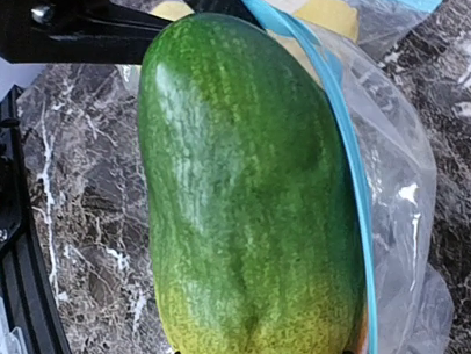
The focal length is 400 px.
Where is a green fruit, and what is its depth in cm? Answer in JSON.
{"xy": [256, 243], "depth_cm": 7.5}
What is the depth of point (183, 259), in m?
0.077
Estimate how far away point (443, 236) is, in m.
0.195
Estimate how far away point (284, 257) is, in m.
0.076
